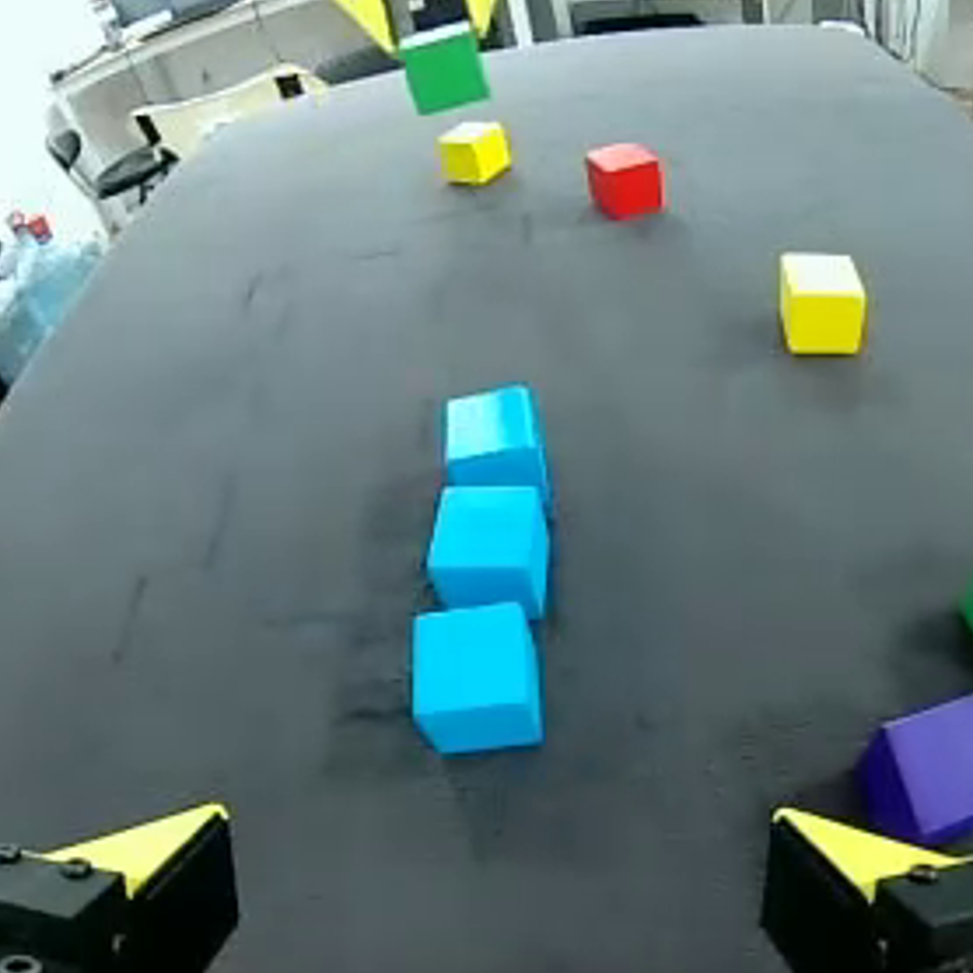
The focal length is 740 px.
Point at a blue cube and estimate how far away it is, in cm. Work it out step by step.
Location: (474, 656)
Opposite edges: (414, 686), (536, 672)
Apparent size = sqrt((536 - 414)^2 + (686 - 672)^2) = 123 px
Real size ≈ 3.2 cm
Depth = focal length * real size / apparent size = 740 * 3.2 / 123 = 19.3 cm
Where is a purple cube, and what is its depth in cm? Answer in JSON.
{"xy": [932, 771], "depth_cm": 14.6}
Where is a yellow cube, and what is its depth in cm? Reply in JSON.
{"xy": [824, 299], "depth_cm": 25.2}
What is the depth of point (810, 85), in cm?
45.2
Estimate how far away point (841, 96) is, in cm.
43.2
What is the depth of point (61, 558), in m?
0.29
